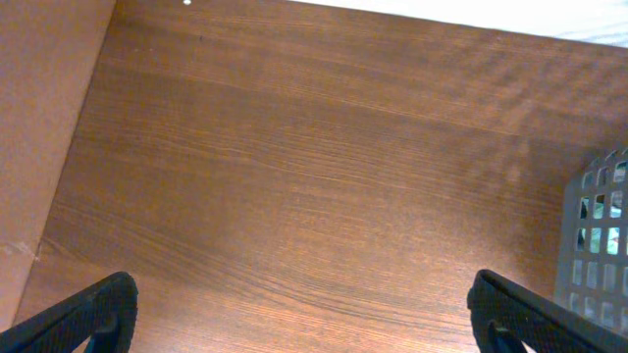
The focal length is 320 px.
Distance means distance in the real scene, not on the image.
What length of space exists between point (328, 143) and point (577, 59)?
0.362 meters

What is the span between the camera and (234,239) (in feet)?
1.368

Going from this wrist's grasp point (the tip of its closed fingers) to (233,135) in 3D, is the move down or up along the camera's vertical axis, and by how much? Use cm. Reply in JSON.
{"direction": "up", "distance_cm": 9.1}

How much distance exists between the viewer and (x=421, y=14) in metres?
0.449

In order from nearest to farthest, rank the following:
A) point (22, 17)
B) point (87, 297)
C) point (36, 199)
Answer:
point (87, 297) → point (22, 17) → point (36, 199)

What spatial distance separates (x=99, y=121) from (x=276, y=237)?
0.308 metres

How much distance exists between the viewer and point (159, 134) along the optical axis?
1.467 ft

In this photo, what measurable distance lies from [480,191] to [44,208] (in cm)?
58.3

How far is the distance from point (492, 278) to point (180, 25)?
1.736ft

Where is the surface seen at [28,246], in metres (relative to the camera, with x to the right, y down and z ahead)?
(-0.378, 0.091, 0.417)

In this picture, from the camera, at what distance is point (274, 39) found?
0.463 meters

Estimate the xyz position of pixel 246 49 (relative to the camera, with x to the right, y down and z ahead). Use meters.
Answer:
(-0.099, -0.186, 0.462)

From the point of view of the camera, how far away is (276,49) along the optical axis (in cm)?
46.0

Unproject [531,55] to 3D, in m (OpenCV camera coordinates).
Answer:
(0.300, -0.170, 0.437)

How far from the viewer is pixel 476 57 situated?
17.37 inches

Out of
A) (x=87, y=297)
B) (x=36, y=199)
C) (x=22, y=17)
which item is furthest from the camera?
(x=36, y=199)

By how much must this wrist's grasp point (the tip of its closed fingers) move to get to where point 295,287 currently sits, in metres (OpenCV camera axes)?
(-0.023, 0.106, 0.307)

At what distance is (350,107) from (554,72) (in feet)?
0.930

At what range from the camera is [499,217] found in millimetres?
404

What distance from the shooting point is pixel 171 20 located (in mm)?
478

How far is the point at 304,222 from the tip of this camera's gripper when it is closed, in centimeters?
32.2

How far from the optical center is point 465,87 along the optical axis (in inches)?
17.12

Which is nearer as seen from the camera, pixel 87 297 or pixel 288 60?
pixel 87 297

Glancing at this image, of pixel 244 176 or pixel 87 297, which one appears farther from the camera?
pixel 244 176

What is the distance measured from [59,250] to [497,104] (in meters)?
0.626

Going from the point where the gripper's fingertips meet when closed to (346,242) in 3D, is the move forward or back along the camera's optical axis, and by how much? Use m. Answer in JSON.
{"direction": "forward", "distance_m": 0.313}
